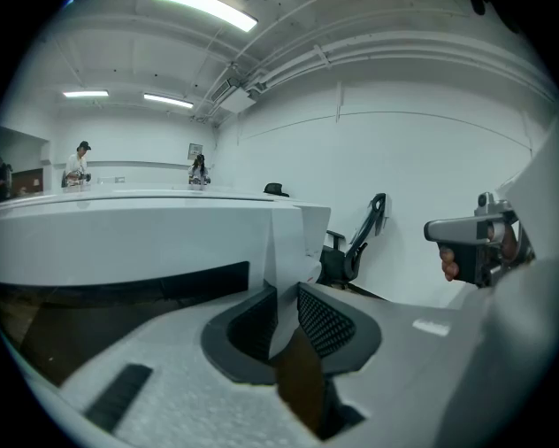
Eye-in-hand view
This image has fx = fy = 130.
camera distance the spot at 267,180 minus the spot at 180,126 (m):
-0.68
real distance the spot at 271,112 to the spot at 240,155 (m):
1.25
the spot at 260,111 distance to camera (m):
2.43
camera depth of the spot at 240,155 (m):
3.02
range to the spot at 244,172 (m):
2.90
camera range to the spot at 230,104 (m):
2.33
